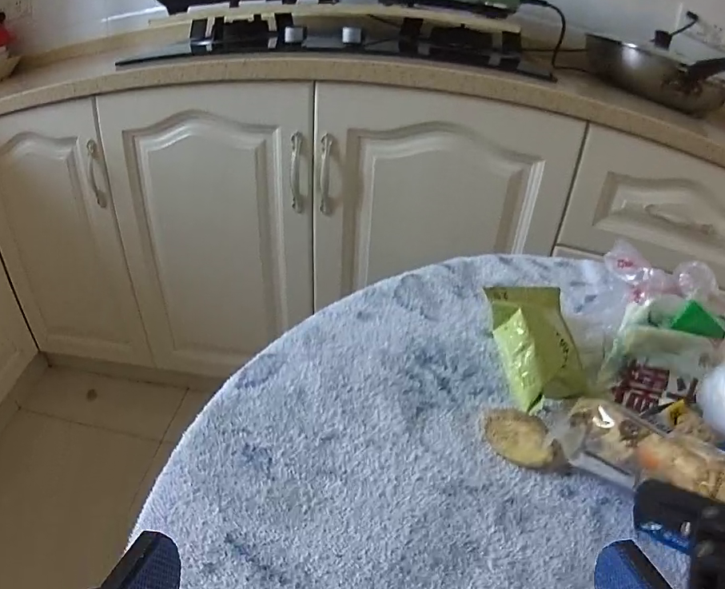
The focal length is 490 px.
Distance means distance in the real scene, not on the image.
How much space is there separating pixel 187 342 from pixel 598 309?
0.911m

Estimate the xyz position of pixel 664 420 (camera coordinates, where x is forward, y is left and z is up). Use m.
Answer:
(0.233, -0.167, -0.063)

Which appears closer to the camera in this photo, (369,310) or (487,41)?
(369,310)

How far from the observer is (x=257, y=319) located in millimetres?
987

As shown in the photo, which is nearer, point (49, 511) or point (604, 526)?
point (604, 526)

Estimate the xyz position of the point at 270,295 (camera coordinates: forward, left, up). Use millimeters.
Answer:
(945, 174, 1)

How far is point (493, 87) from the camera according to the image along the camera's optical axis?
0.659 m

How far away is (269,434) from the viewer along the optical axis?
24.2 centimetres

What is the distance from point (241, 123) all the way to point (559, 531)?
0.730 metres

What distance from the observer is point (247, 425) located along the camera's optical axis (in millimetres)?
246

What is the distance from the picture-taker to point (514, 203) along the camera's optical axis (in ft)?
2.484

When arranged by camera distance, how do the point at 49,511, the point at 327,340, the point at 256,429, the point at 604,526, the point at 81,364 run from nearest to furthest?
the point at 604,526, the point at 256,429, the point at 327,340, the point at 49,511, the point at 81,364

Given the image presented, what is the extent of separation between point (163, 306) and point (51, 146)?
1.385ft

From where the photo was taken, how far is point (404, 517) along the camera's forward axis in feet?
0.675

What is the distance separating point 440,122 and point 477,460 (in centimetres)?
58.4

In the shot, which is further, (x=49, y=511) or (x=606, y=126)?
(x=49, y=511)

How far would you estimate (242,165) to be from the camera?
0.796m

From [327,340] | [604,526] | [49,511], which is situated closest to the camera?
[604,526]

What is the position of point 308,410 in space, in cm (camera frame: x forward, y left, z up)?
(25.6, 2.8, -6.0)

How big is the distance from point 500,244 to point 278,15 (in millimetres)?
559

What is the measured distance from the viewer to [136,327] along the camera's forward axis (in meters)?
1.054

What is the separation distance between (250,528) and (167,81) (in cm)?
74.1

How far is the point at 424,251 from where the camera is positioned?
83.8 centimetres
